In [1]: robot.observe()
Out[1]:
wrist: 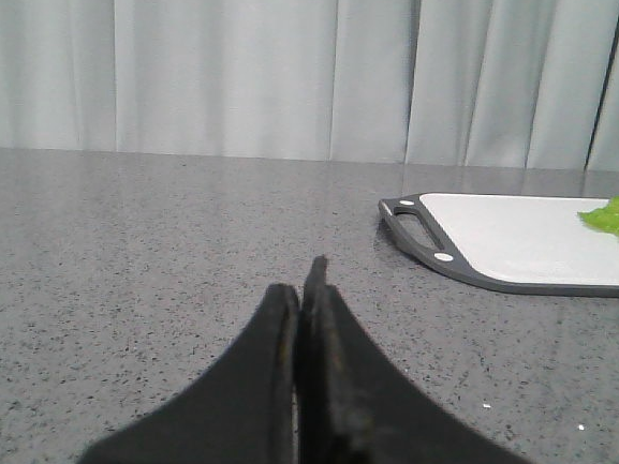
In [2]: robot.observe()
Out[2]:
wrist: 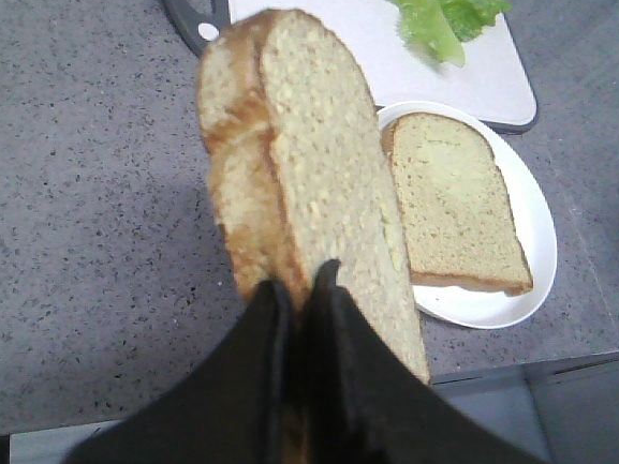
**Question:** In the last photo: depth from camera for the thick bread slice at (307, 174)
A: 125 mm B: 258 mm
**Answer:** A

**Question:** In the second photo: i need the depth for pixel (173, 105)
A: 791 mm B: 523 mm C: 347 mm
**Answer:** C

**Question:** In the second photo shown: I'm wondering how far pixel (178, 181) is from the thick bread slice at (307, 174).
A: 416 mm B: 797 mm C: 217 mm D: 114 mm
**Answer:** C

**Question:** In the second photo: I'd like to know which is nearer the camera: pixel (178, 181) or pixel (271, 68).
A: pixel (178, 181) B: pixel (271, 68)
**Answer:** B

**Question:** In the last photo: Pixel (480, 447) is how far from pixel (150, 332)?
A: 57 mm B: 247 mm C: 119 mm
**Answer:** B

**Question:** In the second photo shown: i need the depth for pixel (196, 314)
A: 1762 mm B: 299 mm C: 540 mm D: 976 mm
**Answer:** B

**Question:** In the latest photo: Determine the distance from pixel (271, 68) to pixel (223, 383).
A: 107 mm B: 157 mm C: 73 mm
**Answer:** C

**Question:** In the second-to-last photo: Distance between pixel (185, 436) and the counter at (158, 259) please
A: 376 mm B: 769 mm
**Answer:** A

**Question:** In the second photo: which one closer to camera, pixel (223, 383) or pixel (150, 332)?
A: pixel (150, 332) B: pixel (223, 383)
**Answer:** B

